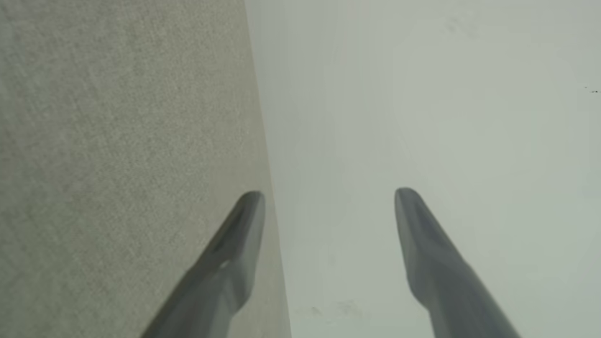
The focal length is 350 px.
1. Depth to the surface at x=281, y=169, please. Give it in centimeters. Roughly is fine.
69
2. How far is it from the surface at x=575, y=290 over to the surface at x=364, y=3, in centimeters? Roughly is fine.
79
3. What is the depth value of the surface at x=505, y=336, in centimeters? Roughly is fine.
6
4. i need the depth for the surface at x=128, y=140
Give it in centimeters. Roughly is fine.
18
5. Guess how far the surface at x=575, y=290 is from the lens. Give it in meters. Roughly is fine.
0.73
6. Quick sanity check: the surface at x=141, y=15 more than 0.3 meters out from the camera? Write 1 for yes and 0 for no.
0
